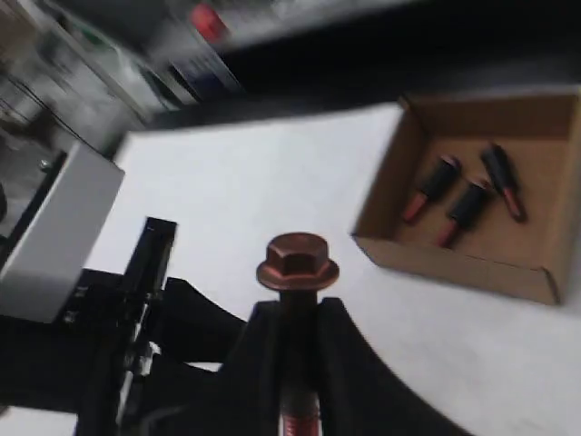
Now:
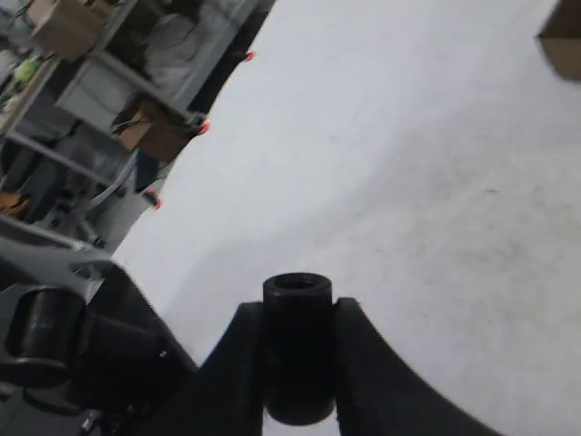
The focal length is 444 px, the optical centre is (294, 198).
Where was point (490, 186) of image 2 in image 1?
hidden
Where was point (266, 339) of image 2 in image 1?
on the gripper
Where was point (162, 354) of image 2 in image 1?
out of view
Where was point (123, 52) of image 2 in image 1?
out of view
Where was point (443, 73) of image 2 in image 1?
hidden
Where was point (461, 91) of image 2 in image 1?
hidden
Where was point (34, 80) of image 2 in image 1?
out of view
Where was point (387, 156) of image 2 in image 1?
hidden
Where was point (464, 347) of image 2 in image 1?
out of view
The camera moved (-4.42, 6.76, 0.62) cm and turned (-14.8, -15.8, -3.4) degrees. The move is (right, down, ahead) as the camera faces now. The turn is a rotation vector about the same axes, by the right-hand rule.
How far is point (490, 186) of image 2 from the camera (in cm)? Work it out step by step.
Match in image 1: hidden, so can't triangulate
Depth ≈ 36.1 cm
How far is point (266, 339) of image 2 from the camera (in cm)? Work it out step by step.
Match in image 1: it moves with the camera, so can't triangulate
Depth ≈ 10.2 cm
